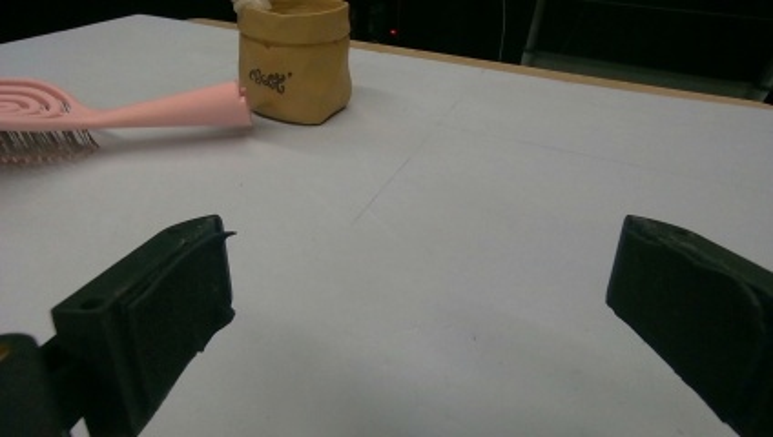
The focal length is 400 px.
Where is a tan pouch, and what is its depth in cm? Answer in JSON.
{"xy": [294, 39], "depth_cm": 25.5}
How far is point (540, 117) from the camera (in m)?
0.314
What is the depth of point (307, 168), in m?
0.245
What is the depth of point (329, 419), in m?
0.126
